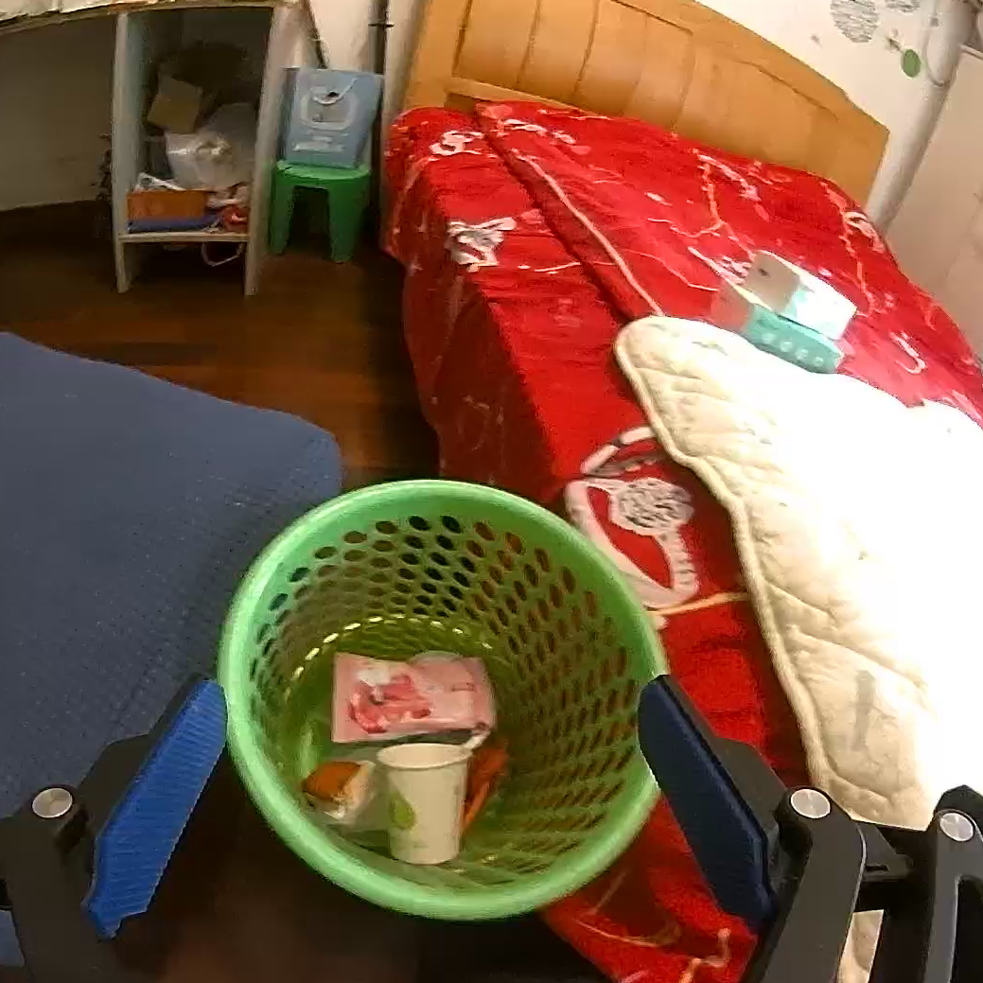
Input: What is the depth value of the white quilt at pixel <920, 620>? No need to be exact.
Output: Roughly 29 centimeters from the viewpoint.
